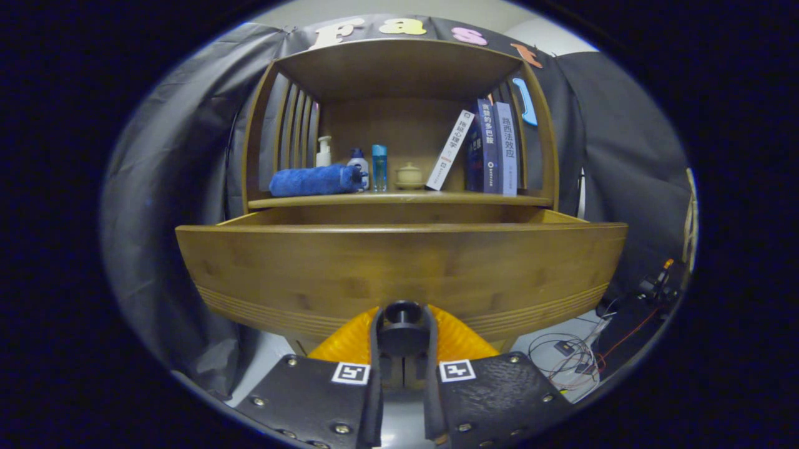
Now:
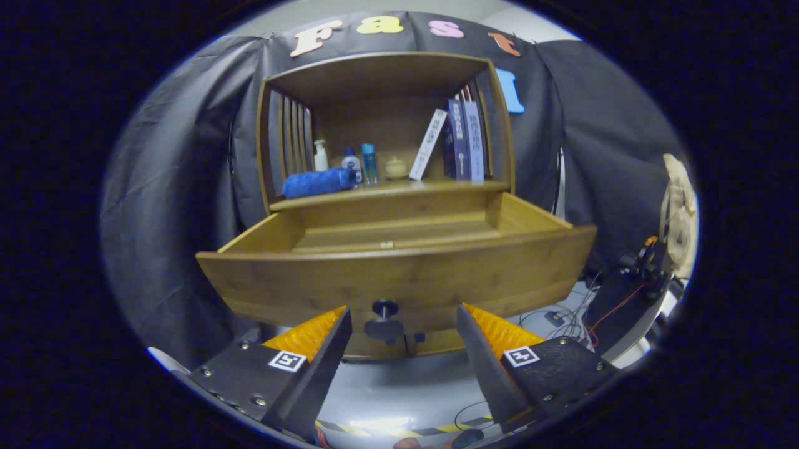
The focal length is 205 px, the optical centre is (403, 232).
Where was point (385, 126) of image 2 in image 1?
[401, 128]
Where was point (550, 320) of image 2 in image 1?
[560, 349]
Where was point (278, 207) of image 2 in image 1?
[259, 206]
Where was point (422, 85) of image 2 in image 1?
[446, 84]
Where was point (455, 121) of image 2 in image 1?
[485, 124]
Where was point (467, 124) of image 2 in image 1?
[499, 127]
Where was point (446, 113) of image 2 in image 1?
[473, 115]
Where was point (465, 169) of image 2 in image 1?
[495, 180]
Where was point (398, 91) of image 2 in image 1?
[419, 91]
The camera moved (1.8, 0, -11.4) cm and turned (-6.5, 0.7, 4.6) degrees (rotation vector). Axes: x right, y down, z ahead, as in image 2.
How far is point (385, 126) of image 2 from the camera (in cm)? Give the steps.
In image 1: (401, 128)
Lens distortion: too large to triangulate
Estimated depth ≈ 64.0 cm
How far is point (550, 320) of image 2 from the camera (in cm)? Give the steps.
In image 1: (560, 349)
Lens distortion: too large to triangulate
Estimated depth ≈ 66.3 cm
